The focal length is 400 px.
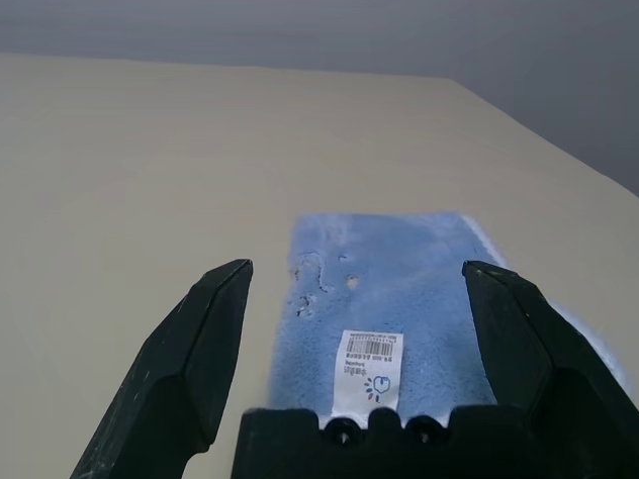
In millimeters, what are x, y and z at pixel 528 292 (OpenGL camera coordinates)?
(50, -13, -95)

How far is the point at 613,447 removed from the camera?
0.07 meters

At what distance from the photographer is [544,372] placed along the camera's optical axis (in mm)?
78

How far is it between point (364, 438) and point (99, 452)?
0.138 ft

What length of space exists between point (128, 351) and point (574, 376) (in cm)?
16.7

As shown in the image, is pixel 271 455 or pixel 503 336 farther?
pixel 503 336

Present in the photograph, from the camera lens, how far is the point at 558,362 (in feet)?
0.25

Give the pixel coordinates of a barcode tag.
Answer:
(368,362)

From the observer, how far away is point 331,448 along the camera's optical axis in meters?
0.06

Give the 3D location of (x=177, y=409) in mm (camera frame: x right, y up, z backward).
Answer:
(-28, -34, -78)

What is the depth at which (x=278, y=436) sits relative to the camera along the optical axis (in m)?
0.06

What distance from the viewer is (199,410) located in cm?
8.1

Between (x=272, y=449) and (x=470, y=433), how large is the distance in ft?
0.10

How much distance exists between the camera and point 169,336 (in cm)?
8.3

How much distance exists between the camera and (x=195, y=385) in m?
0.08

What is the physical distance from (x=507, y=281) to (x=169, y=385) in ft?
0.27

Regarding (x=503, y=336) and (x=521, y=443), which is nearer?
(x=521, y=443)
